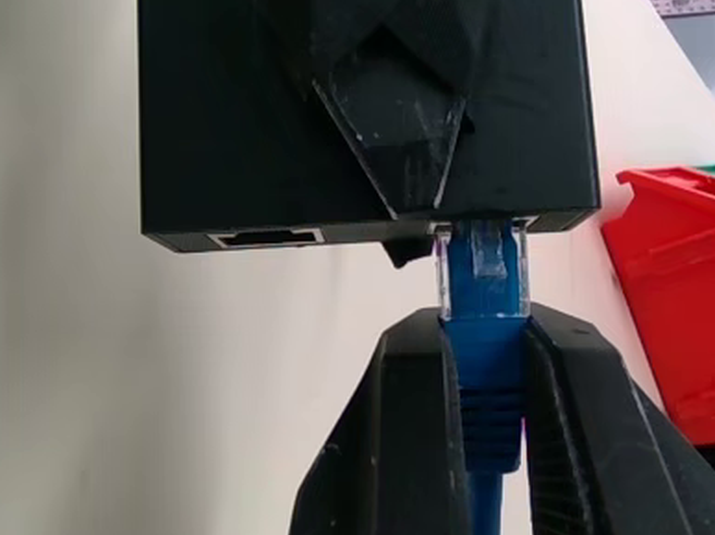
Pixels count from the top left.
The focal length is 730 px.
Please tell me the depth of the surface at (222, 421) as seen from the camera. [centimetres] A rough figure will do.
around 20 centimetres

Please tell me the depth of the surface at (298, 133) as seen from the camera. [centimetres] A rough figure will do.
around 9 centimetres

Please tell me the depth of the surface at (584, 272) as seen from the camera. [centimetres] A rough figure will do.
around 49 centimetres

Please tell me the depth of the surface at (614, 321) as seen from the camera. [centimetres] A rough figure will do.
around 50 centimetres

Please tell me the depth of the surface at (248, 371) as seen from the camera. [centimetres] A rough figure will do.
around 21 centimetres

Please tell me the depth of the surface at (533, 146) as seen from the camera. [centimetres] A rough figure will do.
around 9 centimetres

